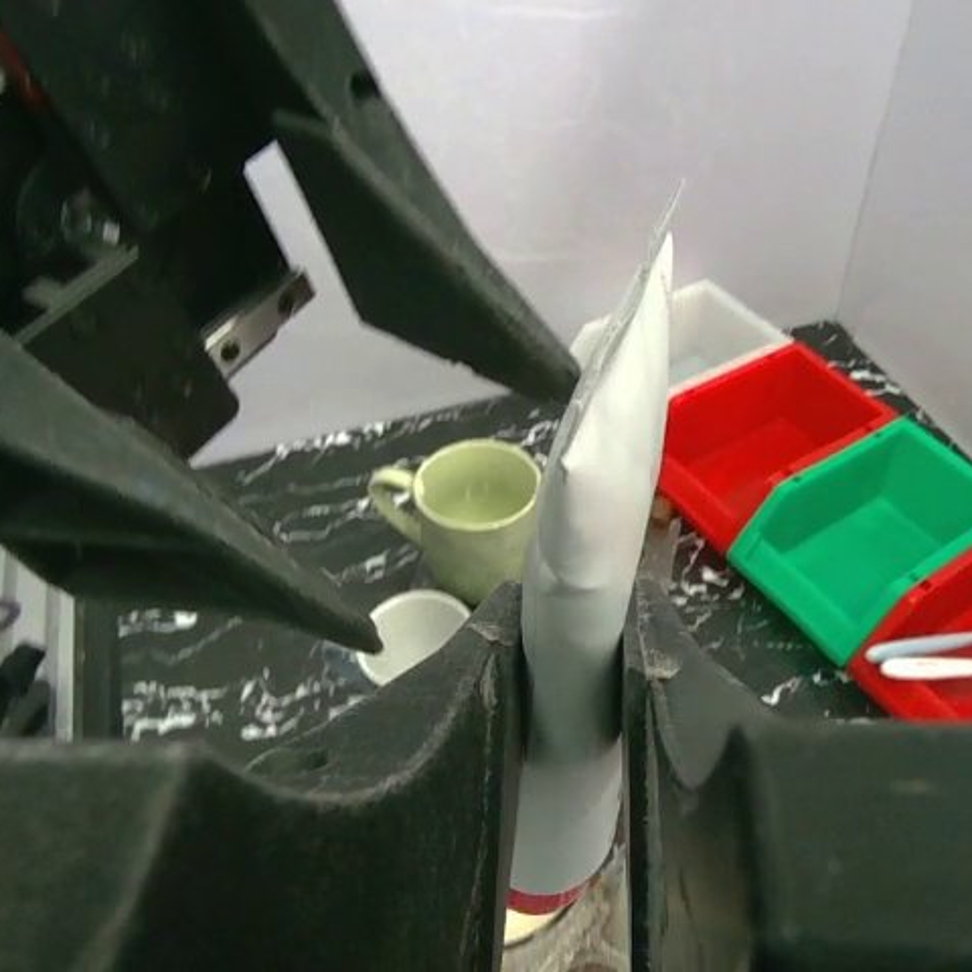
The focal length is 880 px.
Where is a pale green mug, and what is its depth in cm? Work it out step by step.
Location: (470, 487)
Opposite edges: (421, 547), (527, 456)
Size in the image = sqrt((527 - 421)^2 + (547 - 456)^2) = 140 px
Real size ≈ 9.8 cm
Distance = focal length * real size / size in the image = 880 * 9.8 / 140 = 61.6 cm
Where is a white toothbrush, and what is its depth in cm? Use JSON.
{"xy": [912, 669], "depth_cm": 55.9}
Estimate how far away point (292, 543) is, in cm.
68.2
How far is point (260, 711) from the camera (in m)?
0.576
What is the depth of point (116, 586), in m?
0.187
